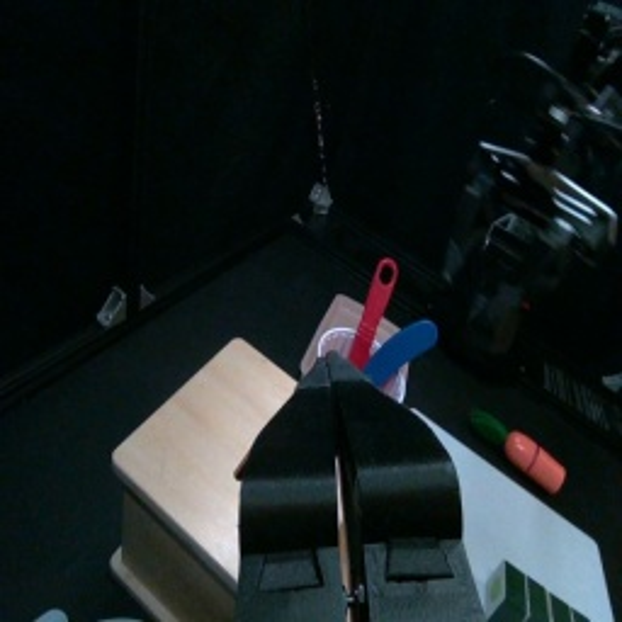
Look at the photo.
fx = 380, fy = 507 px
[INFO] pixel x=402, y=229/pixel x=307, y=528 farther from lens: pixel x=402, y=229
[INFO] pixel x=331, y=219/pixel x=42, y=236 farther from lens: pixel x=331, y=219
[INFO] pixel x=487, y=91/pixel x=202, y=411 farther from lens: pixel x=487, y=91
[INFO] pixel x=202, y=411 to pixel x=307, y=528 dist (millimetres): 239
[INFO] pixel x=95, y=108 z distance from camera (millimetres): 369
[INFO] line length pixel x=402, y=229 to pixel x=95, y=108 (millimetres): 759
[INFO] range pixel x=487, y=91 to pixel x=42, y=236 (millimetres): 852
